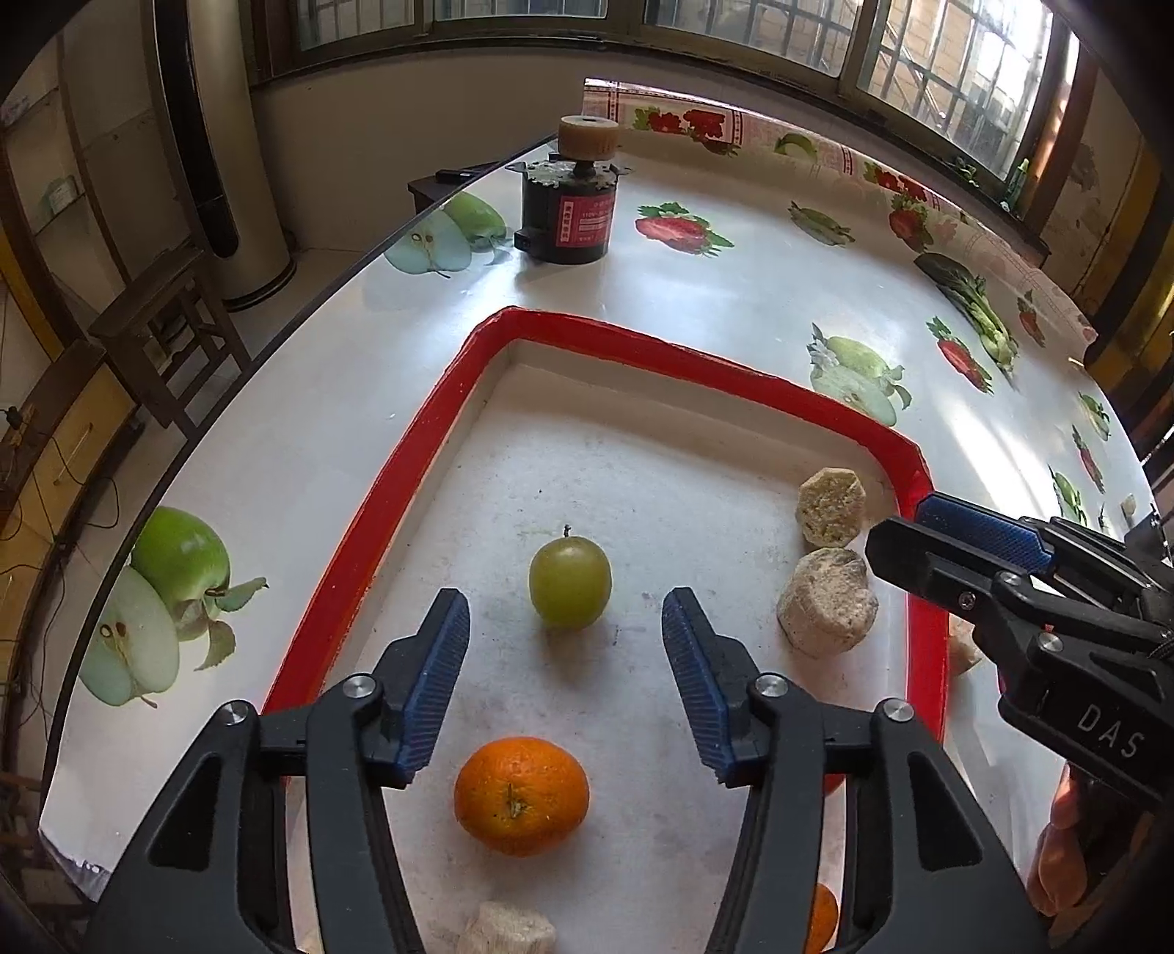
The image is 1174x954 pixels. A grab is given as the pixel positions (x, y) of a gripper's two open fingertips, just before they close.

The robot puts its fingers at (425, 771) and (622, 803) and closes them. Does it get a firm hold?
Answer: Yes

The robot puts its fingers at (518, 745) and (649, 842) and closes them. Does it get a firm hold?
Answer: No

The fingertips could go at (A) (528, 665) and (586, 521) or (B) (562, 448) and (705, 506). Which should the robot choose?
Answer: A

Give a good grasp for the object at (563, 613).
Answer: [[496, 575], [638, 610]]

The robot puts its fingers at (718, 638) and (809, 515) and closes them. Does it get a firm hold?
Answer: No

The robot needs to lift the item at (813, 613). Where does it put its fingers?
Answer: [[779, 543], [846, 682]]

